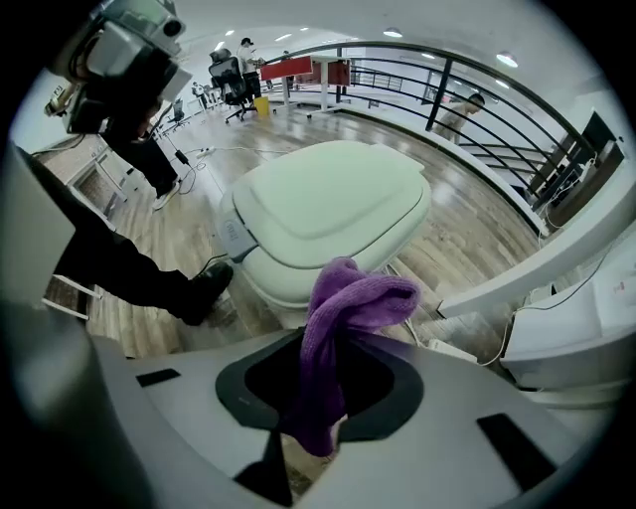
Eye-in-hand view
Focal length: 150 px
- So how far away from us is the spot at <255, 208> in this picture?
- About 142 mm from the camera.
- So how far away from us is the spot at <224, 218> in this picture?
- About 144 mm from the camera.
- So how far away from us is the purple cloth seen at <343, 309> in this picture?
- About 99 mm from the camera.
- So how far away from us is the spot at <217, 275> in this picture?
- About 492 mm from the camera.
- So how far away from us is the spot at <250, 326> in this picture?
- About 458 mm from the camera.
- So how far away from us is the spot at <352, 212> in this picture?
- About 137 mm from the camera.
